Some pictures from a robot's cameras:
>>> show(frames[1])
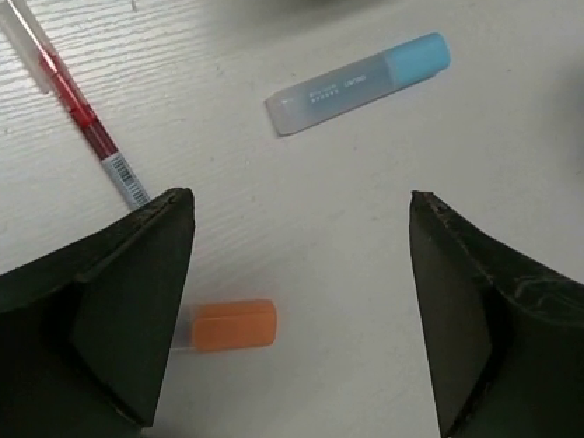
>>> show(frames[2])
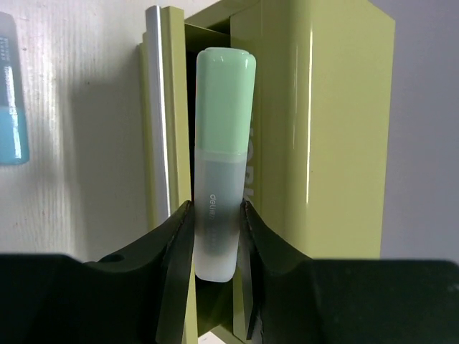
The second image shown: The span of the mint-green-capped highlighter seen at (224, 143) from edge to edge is two centimetres.
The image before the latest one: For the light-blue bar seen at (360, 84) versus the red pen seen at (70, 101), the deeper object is the light-blue bar.
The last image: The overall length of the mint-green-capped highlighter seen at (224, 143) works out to eleven centimetres.
